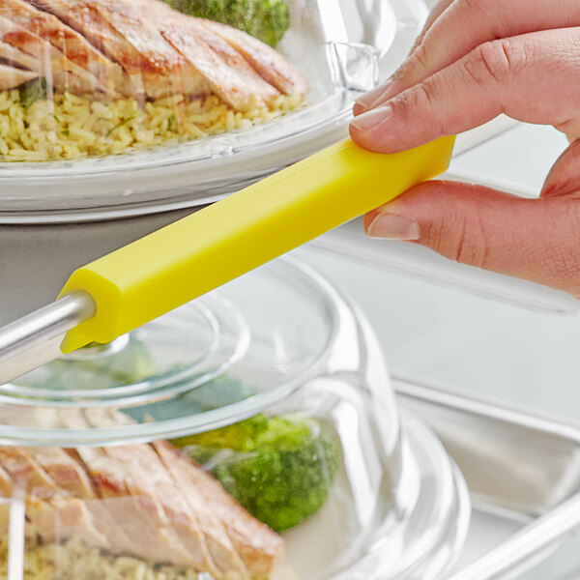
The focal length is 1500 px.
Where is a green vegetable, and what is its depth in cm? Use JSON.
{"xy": [271, 465], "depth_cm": 49.5}
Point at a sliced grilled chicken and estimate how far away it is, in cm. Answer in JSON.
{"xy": [217, 508], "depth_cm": 48.0}
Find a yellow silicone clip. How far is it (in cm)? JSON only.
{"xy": [244, 233], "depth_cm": 36.7}
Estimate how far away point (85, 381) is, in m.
0.51
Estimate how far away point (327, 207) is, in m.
0.38
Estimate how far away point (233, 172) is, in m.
0.40
